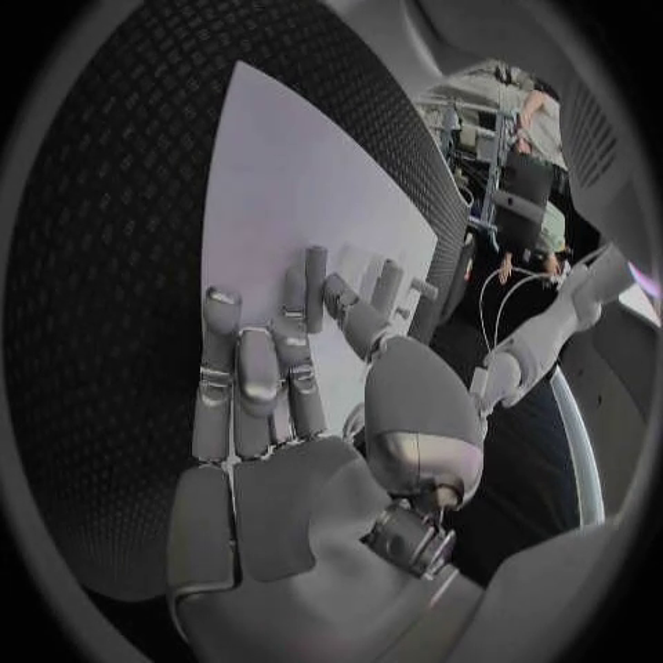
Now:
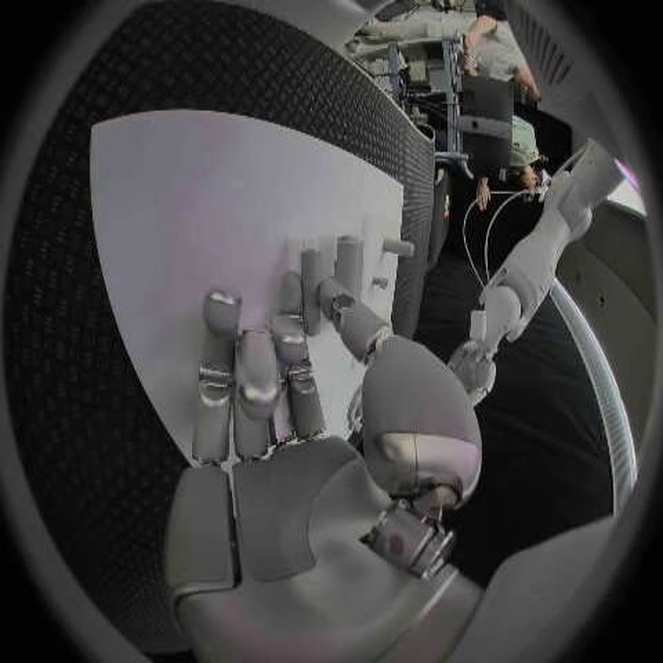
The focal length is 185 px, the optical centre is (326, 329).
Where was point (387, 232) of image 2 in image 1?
[415, 272]
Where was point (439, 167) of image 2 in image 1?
[469, 231]
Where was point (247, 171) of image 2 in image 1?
[332, 173]
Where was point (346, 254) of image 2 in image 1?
[387, 277]
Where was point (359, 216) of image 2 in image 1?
[398, 248]
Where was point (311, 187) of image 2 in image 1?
[371, 208]
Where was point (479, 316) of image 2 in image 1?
[481, 375]
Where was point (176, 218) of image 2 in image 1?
[273, 180]
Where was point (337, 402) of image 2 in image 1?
[340, 409]
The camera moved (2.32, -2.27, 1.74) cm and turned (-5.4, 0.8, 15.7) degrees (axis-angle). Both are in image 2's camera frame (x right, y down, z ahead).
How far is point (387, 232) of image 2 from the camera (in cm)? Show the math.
In image 1: (415, 272)
Lens distortion: too large to triangulate
Depth ≈ 26.0 cm
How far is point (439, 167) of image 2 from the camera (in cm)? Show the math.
In image 1: (469, 231)
Lens distortion: too large to triangulate
Depth ≈ 98.1 cm
